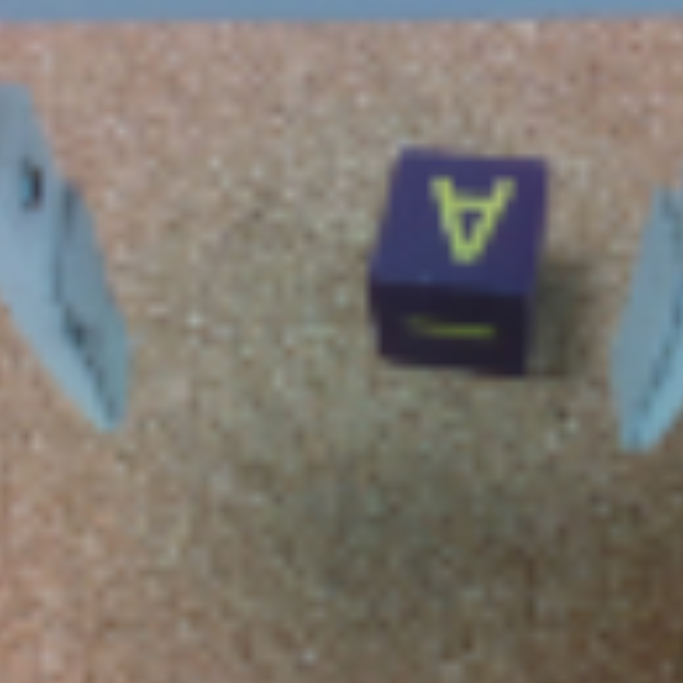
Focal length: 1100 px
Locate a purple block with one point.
x=457, y=257
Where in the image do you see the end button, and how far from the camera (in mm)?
I don't see any end button in this image.
